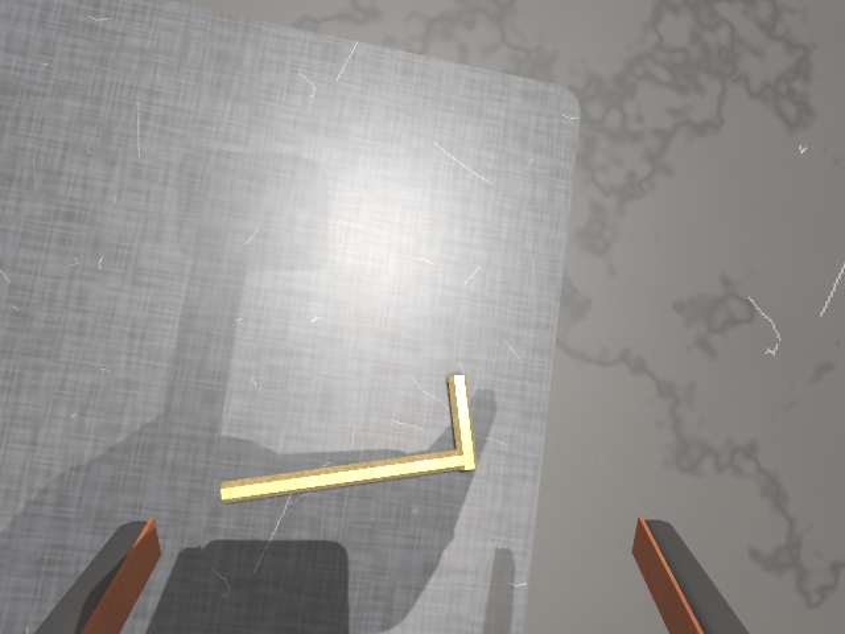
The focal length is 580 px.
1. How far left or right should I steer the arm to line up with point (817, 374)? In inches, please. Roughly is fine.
Right by 6 in
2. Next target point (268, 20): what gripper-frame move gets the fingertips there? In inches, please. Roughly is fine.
Left by 2 in; up by 4 in; forward by 5 in
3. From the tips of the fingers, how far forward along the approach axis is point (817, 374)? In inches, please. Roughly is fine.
~4 in
